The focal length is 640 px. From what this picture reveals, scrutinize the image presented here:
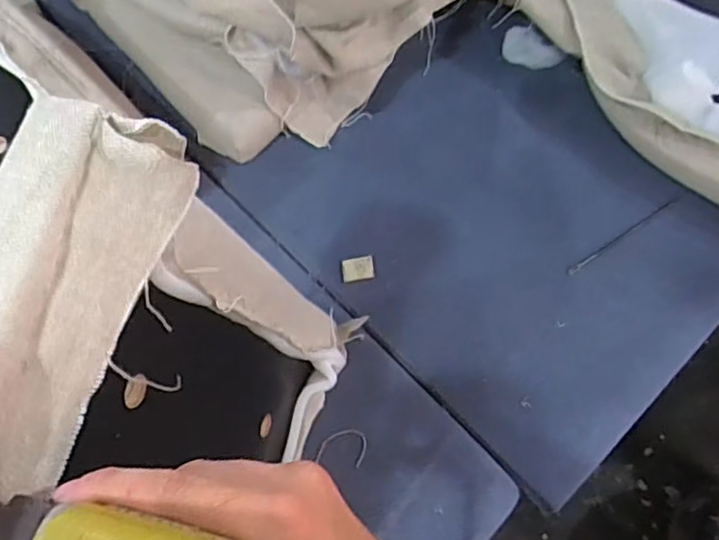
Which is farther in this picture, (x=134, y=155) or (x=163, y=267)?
(x=163, y=267)

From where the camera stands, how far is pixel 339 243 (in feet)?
2.49

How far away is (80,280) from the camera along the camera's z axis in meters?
0.30

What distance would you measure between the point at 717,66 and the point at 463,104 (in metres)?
0.30

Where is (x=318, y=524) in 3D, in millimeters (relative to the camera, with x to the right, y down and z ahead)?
(-17, 104, 262)

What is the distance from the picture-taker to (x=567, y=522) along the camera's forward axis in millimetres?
1347

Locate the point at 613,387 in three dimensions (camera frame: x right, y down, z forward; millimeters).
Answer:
(280, 129, 704)

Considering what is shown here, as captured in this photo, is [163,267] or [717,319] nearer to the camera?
[163,267]

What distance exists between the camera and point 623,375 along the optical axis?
27.94 inches

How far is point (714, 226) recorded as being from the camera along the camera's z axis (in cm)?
72.9

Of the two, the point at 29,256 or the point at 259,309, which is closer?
the point at 29,256

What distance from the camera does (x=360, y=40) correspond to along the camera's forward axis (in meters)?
0.72

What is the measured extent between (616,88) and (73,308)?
0.66 meters

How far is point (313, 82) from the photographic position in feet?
2.48

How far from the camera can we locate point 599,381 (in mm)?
704

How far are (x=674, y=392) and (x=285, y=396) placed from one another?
42.94 inches

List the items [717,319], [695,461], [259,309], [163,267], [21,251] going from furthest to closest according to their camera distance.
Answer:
[695,461]
[717,319]
[259,309]
[163,267]
[21,251]

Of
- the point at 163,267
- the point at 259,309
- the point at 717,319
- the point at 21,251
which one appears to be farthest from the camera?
the point at 717,319

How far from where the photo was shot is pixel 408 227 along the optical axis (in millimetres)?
775

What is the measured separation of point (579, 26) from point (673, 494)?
1.04 metres

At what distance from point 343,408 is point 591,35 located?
0.53 meters

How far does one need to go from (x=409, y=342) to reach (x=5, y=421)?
487 millimetres

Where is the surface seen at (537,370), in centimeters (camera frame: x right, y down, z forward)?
(19.6, 11.1, 70.3)
